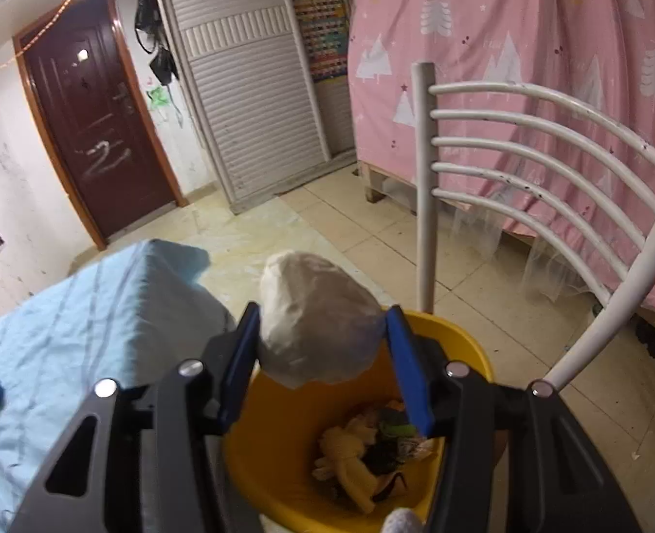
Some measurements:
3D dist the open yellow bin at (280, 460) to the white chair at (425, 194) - 39.9cm
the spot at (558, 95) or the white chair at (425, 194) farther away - the white chair at (425, 194)
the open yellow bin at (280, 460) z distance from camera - 30.4cm
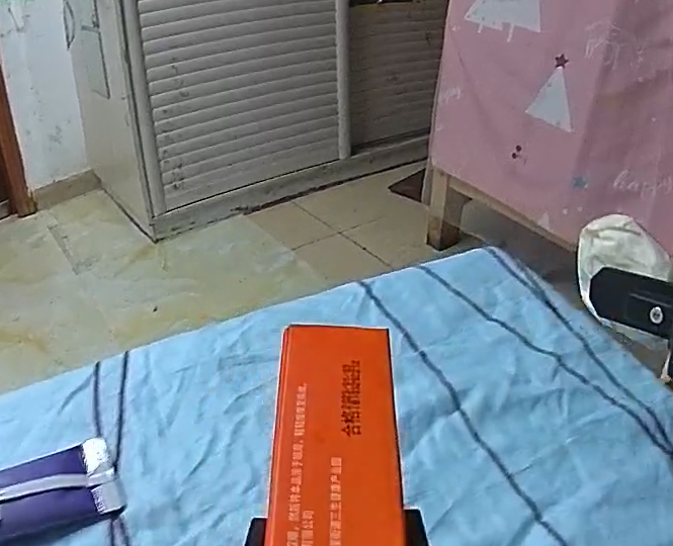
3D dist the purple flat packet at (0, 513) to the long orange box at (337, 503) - 19.3cm
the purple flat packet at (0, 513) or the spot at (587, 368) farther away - the spot at (587, 368)
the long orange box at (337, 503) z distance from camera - 10.1cm
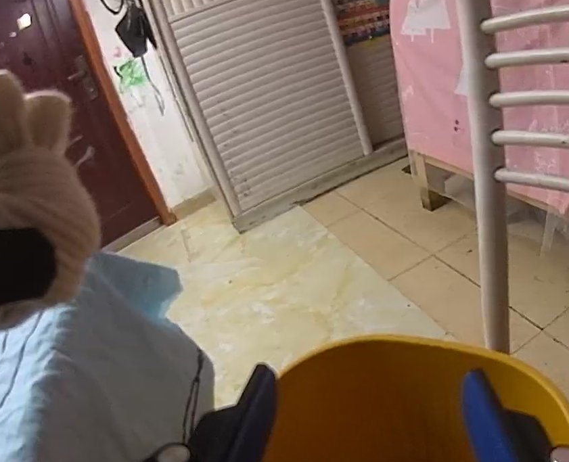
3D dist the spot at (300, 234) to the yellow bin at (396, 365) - 153.1cm
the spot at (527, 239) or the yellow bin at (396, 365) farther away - the spot at (527, 239)
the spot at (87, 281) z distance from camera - 27.8cm
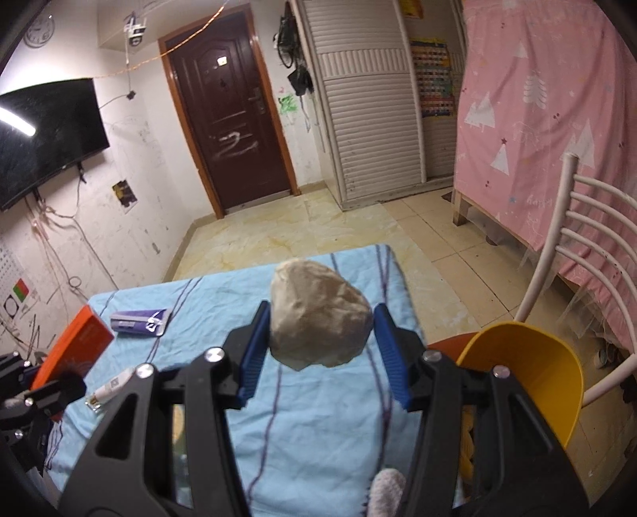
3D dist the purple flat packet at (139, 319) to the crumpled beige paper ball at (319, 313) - 28.4cm
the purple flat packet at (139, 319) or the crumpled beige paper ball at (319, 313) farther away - the purple flat packet
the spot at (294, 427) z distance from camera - 14.3cm
